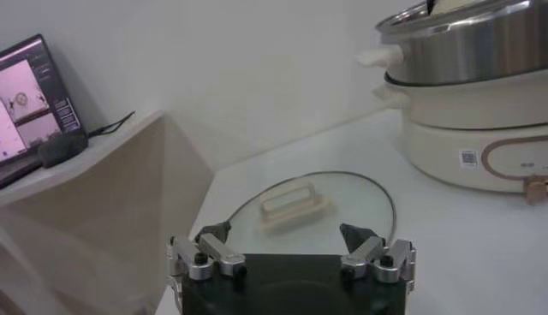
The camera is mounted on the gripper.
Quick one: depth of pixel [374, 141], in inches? 22.2 in
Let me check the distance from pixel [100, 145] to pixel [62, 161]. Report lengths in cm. 6.5 cm
